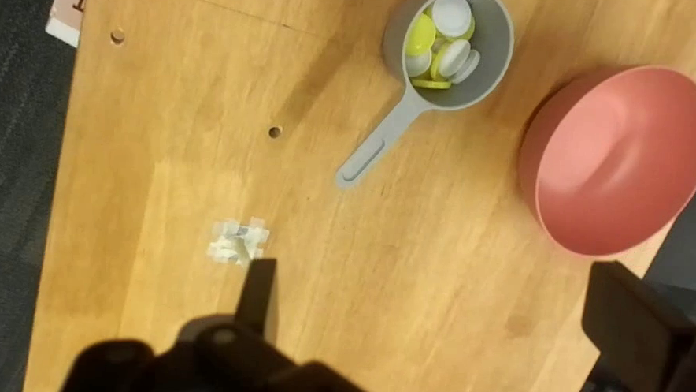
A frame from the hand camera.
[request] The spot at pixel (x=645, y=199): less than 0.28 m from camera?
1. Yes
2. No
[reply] 2
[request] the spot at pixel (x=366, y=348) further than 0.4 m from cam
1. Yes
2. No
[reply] 1
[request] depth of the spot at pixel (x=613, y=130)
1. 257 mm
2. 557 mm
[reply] 2
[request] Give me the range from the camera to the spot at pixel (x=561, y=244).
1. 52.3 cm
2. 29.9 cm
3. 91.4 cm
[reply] 1
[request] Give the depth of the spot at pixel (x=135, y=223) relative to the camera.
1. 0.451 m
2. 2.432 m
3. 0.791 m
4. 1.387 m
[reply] 1
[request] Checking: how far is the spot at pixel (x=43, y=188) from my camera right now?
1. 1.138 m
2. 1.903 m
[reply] 1
